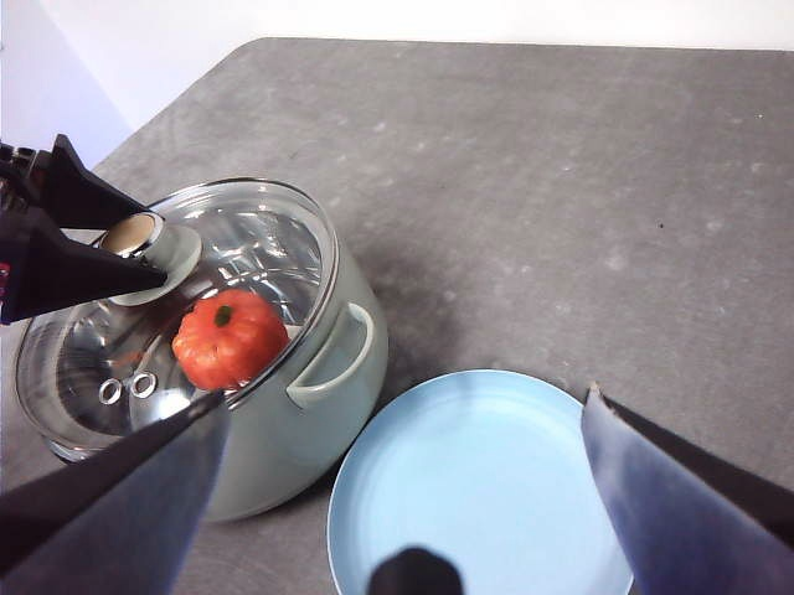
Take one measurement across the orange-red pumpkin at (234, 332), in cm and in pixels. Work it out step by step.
Actual size ≈ 7.9 cm
Opposite edges: (186, 375), (268, 302)
Size in pixels = √((268 - 186)² + (375 - 302)²) = 110 px
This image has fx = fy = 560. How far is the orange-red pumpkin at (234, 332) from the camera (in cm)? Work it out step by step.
Distance from the camera = focal length · actual size / size in pixels = 560 · 7.9 / 110 = 40.2 cm
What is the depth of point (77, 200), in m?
0.361
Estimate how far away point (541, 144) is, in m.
0.611
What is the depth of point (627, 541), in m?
0.111
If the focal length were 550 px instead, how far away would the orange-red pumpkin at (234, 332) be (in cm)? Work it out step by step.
Distance from the camera = focal length · actual size / size in pixels = 550 · 7.9 / 110 = 39.5 cm
